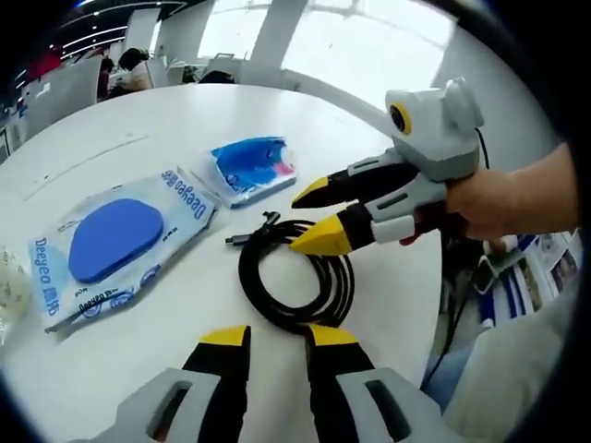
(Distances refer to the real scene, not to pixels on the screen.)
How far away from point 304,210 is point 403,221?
14.3cm

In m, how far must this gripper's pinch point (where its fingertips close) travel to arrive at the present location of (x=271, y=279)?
0.051

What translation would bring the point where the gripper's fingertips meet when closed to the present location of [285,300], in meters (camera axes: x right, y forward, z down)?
(0.000, 0.039, 0.009)

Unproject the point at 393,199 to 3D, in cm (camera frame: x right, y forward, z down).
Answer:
(7.3, 12.2, -2.3)

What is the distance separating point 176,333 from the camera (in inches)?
4.58

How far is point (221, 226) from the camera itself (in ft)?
0.629

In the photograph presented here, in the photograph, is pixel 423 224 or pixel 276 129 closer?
pixel 423 224

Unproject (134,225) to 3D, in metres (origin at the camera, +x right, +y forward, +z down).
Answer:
(-0.147, 0.144, -0.006)

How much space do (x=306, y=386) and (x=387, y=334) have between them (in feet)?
0.345

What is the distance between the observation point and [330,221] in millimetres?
139

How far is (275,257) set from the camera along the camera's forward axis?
18.9 cm

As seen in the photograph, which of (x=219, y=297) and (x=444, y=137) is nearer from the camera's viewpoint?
(x=444, y=137)

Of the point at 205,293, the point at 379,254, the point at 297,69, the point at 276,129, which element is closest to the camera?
the point at 205,293

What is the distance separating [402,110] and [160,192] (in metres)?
0.241

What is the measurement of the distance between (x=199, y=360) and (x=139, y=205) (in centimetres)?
17.2

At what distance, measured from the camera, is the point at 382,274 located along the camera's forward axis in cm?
22.2

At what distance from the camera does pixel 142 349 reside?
97 millimetres

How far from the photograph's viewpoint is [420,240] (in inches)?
12.09

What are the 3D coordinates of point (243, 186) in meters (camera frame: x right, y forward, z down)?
(-0.054, 0.223, -0.053)

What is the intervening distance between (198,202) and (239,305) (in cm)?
10.9

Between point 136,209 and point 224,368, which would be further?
point 136,209

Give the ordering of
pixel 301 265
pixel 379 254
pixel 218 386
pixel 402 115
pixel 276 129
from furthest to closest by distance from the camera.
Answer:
pixel 276 129 > pixel 379 254 > pixel 301 265 > pixel 402 115 > pixel 218 386

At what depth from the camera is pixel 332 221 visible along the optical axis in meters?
0.137

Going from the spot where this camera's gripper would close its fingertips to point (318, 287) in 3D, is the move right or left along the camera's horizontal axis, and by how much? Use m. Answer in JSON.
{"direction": "right", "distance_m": 0.030}

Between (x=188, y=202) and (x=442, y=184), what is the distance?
0.743ft

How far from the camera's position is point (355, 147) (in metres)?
0.495

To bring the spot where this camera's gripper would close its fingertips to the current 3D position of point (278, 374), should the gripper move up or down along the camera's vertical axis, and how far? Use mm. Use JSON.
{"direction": "down", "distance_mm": 58}
